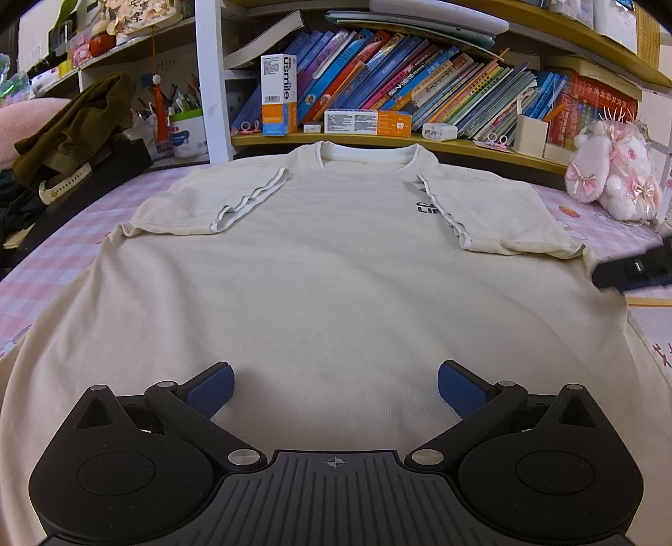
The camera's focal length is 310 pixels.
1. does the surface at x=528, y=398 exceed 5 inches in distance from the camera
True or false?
False.
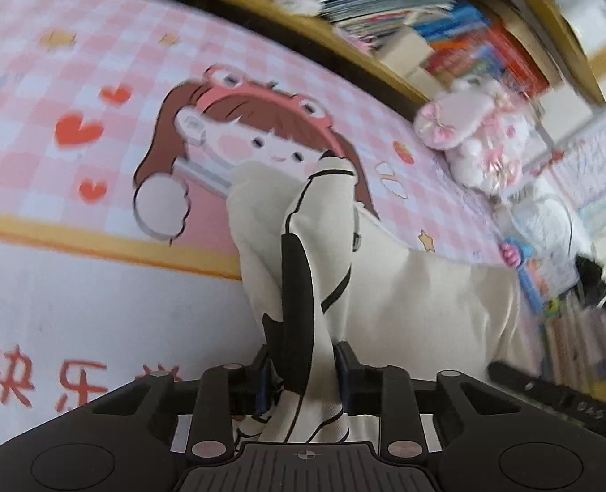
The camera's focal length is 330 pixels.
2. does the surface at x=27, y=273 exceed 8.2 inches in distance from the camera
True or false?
False.
